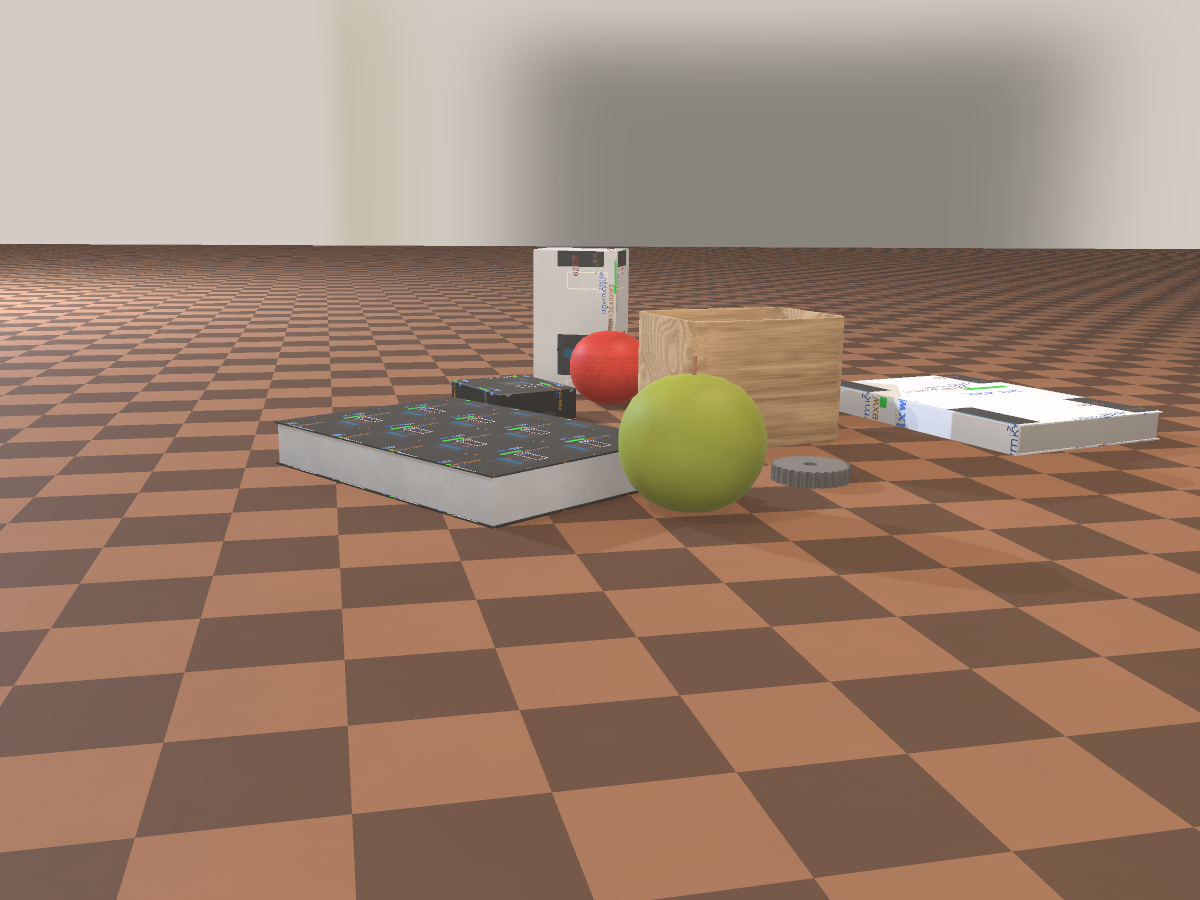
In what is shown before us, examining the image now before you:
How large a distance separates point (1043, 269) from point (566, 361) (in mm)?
2941

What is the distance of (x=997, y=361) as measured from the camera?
1272mm

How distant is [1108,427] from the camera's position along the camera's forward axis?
31.81 inches

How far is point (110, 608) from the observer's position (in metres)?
0.457

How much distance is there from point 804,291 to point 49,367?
1.617 m

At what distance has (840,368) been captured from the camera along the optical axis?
2.637 feet

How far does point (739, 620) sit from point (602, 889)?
193 millimetres

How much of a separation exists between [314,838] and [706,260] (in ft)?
12.228

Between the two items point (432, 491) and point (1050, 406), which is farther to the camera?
point (1050, 406)

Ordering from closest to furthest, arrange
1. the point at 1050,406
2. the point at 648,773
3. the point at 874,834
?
1. the point at 874,834
2. the point at 648,773
3. the point at 1050,406

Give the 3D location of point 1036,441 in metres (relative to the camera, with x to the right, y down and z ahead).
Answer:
(0.300, -0.006, 0.778)

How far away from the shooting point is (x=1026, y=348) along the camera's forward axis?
1401 mm

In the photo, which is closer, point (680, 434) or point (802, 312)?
point (680, 434)

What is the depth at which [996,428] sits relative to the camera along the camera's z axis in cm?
78.3

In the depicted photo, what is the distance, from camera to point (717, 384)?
59.3 centimetres

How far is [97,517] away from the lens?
591mm

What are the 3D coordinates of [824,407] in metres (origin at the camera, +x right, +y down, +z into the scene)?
(0.159, -0.030, 0.801)
